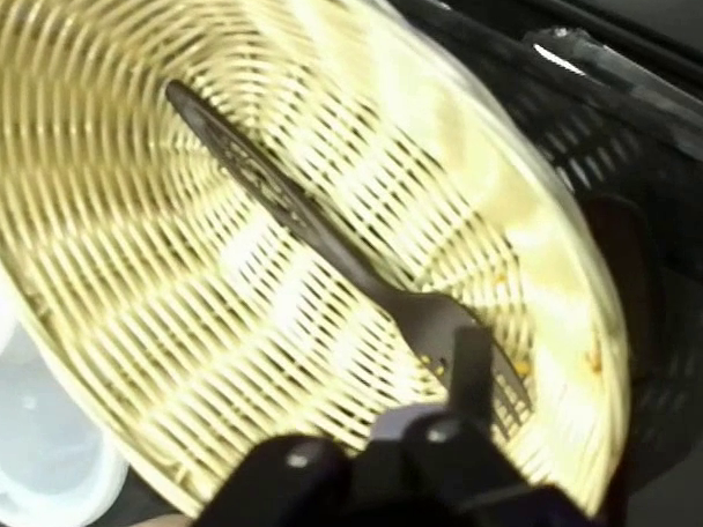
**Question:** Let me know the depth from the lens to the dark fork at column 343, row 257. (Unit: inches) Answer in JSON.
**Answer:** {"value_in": 10.7}

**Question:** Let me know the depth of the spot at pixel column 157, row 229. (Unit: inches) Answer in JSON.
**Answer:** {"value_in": 12.2}

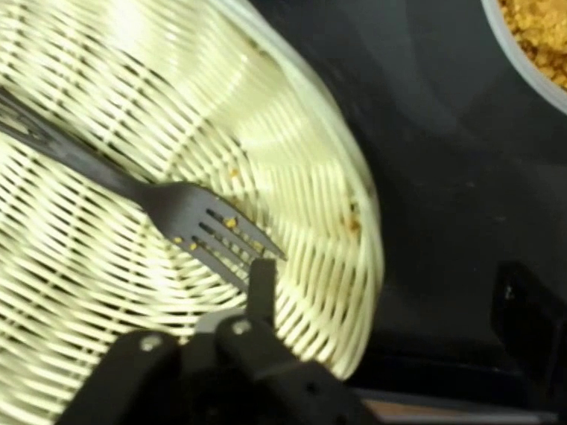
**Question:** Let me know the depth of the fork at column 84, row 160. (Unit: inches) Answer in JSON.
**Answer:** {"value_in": 8.5}

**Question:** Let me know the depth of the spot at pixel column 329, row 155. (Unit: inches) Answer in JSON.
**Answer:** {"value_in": 6.5}

